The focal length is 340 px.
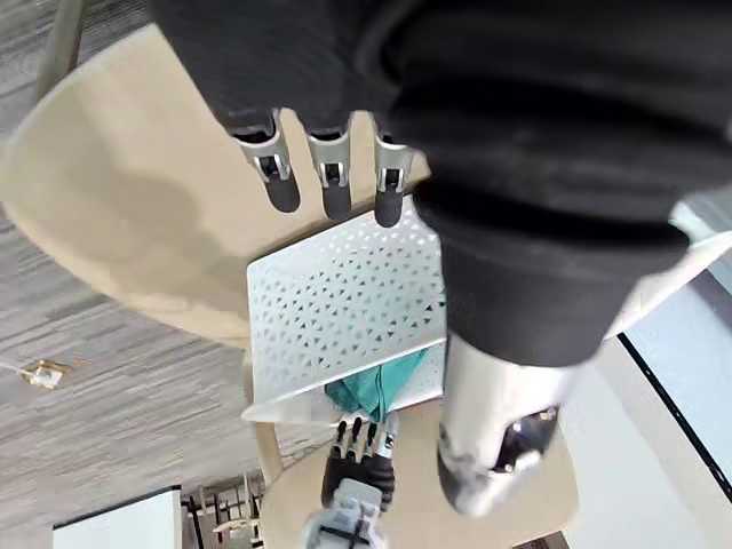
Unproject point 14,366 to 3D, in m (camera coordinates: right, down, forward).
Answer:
(-0.969, 0.220, 0.916)

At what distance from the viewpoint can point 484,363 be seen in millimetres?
64

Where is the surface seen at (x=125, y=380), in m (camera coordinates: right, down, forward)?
(-0.804, 0.307, 1.110)

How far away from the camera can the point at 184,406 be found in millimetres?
1400

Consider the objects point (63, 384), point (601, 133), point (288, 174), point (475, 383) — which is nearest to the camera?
point (601, 133)

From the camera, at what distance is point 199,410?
1.463 metres

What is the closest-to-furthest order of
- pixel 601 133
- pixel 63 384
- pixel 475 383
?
pixel 601 133 → pixel 475 383 → pixel 63 384

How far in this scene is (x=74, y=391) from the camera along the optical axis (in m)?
1.077

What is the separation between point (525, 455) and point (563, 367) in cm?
3.3

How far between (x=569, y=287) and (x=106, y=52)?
216 mm

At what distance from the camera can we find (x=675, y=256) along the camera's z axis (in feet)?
0.149

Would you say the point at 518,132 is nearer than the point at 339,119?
Yes

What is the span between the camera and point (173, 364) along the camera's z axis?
1121 mm

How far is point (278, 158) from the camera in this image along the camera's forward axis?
12.2 centimetres

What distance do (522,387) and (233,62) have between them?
0.250 ft

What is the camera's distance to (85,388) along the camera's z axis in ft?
3.531

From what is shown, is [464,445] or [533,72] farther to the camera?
[464,445]

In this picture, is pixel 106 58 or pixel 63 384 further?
pixel 63 384

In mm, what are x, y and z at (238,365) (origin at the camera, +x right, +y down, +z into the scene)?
(-502, 295, 1264)

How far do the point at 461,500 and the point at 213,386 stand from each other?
56.29 inches

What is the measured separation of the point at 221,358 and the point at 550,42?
1.301 m

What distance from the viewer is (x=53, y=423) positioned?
1175mm
